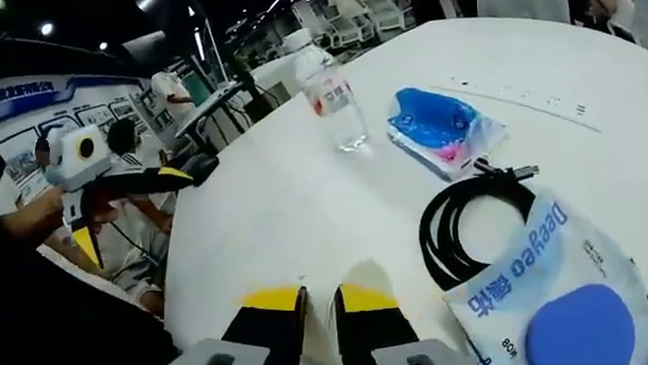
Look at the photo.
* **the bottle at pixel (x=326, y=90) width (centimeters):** 5
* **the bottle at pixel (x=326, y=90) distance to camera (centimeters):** 29
